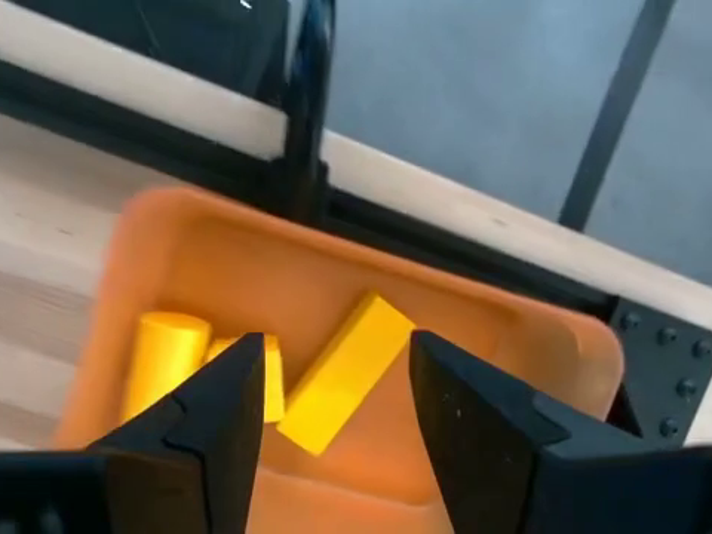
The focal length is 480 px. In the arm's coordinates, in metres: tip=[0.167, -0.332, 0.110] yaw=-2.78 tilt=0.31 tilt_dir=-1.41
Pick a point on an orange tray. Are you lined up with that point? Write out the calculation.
Orange tray: at (217, 261)
Where the gripper would land: (303, 292)
Error right in the image ≈ -0.041 m
Error up in the image ≈ 0.014 m
Image right, in the arm's axes = (cos(yaw), sin(yaw)) = (cos(-2.78), sin(-2.78)) = (-0.935, -0.354)
Image up, in the arm's axes = (-sin(yaw), cos(yaw)) = (0.354, -0.935)
Move = error right * image right + error up * image up = -0.041 * (-0.935, -0.354) + 0.014 * (0.354, -0.935) = (0.043, 0.001) m
Target = tip + move = (0.167, -0.332) + (0.043, 0.001) = (0.210, -0.331) m
Distance to move = sqrt(0.043^2 + 0.001^2) = 0.043 m
Lined up (within 0.02 m)? 0.043 >= 0.02, so no
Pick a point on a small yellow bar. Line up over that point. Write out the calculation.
Small yellow bar: at (371, 338)
Where the gripper would land: (303, 292)
Error right in the image ≈ 0.031 m
Error up in the image ≈ -0.020 m
Image right, in the arm's axes = (cos(yaw), sin(yaw)) = (cos(-2.78), sin(-2.78)) = (-0.935, -0.354)
Image up, in the arm's axes = (-sin(yaw), cos(yaw)) = (0.354, -0.935)
Move = error right * image right + error up * image up = 0.031 * (-0.935, -0.354) + (-0.020) * (0.354, -0.935) = (-0.036, 0.008) m
Target = tip + move = (0.167, -0.332) + (-0.036, 0.008) = (0.131, -0.324) m
Distance to move = sqrt((-0.036)^2 + 0.008^2) = 0.037 m
Already lined up (within 0.02 m)? 0.037 >= 0.02, so no
